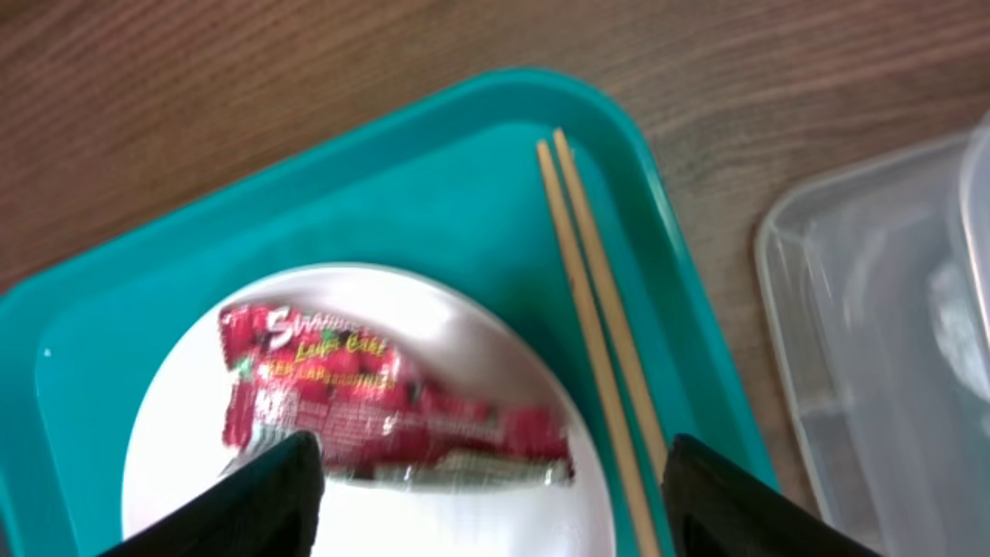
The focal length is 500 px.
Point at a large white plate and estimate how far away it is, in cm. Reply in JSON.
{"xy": [523, 520], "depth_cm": 18.1}
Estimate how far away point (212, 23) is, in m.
0.219
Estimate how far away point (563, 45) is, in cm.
18.6
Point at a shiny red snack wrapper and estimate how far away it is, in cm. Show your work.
Location: (328, 381)
Edge pixels: (379, 478), (403, 355)
Size in pixels = √((403 - 379)² + (478 - 355)²) = 125 px
True size ≈ 4.1 cm
Distance = focal length × true size / size in pixels = 500 × 4.1 / 125 = 16.4 cm
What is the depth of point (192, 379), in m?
0.196
